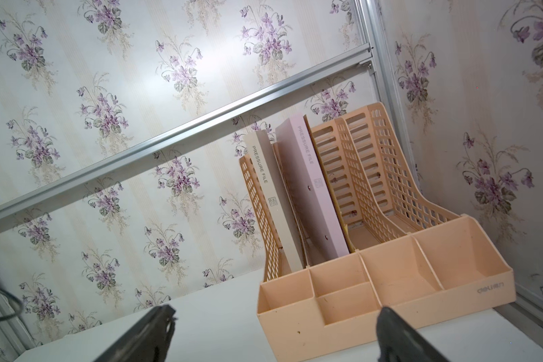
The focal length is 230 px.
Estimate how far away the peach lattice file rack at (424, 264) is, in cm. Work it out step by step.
Actual size ≈ 32.5 cm
Edges: (260, 322), (500, 254)
Size in pixels = sqrt((500 - 260)^2 + (322 - 254)^2) = 249 px
Depth = focal length * actual size / size in pixels = 230 * 32.5 / 249 = 30.0 cm
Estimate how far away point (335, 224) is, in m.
0.34
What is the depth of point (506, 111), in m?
0.30
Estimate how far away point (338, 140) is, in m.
0.55
